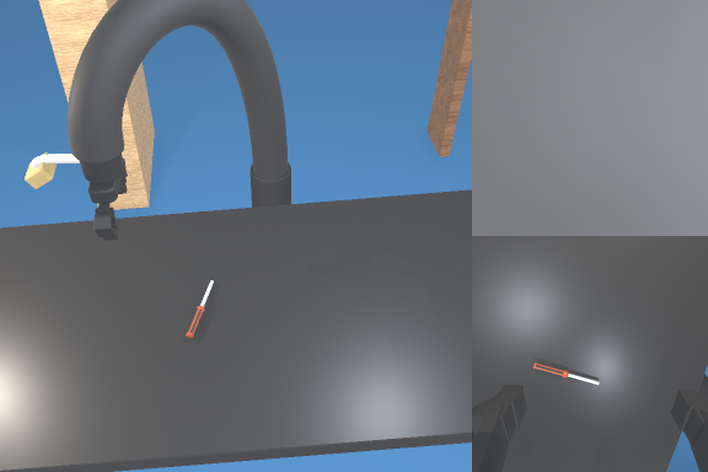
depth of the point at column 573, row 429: 0.430 m.
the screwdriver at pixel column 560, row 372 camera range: 0.330 m.
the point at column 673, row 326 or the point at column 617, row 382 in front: The point at column 673, row 326.
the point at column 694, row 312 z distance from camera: 0.284 m.
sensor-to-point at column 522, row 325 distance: 0.300 m.
